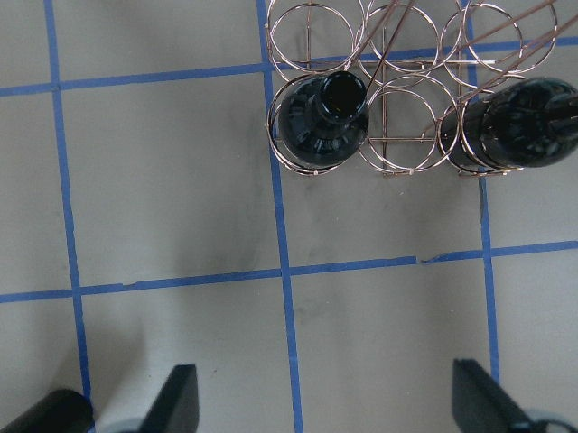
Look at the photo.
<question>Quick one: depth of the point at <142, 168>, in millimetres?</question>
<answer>Approximately 481mm.</answer>
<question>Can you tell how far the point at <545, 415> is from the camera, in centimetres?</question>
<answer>Approximately 49.8cm.</answer>
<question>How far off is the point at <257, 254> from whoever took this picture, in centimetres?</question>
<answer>Approximately 48.6cm.</answer>
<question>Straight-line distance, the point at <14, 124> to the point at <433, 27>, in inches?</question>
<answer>Approximately 19.4in.</answer>
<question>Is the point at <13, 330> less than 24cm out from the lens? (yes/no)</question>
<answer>No.</answer>
